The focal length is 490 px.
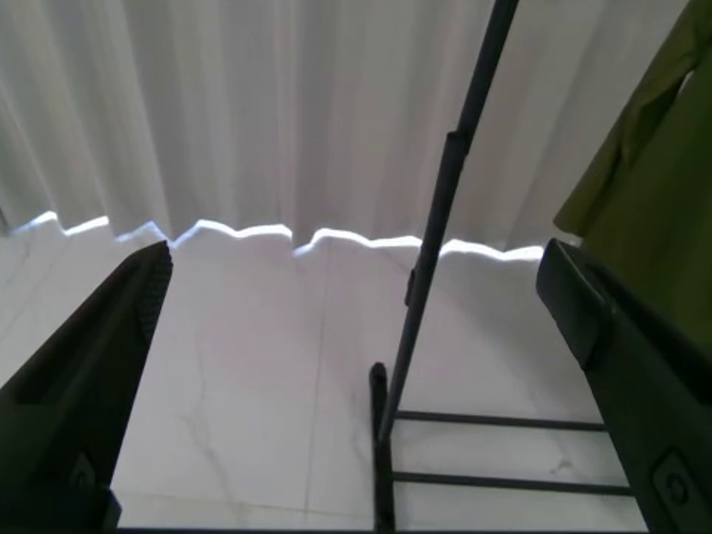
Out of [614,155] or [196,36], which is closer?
[614,155]

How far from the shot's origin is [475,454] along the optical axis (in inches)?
42.70

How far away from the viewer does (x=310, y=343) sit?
1259mm

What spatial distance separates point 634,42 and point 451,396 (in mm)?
907

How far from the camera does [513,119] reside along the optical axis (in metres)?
1.269

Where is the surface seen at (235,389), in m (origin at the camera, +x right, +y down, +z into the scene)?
(-0.290, 0.294, 1.136)

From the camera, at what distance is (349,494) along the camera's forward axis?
0.990 m

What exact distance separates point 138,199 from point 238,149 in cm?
35.6

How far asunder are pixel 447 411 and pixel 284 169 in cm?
75.8

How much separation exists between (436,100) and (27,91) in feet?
3.377

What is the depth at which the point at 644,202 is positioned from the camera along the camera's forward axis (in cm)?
78.2

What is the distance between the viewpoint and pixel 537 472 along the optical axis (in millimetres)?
1069

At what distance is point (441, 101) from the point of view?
1.239m

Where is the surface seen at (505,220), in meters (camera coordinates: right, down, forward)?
(0.446, -0.140, 1.497)

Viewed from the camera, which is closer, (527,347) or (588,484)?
(588,484)

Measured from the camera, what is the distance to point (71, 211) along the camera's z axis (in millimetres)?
1417

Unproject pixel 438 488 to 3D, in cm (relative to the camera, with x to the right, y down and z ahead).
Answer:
(17.0, 46.4, 102.0)

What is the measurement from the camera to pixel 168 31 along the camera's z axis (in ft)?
3.542

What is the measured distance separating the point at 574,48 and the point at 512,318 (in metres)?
0.694

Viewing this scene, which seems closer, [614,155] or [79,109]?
[614,155]

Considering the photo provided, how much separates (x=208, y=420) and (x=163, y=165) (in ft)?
2.298

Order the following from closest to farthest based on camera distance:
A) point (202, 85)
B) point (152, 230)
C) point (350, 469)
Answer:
1. point (350, 469)
2. point (202, 85)
3. point (152, 230)

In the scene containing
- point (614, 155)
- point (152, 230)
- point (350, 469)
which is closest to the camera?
point (614, 155)
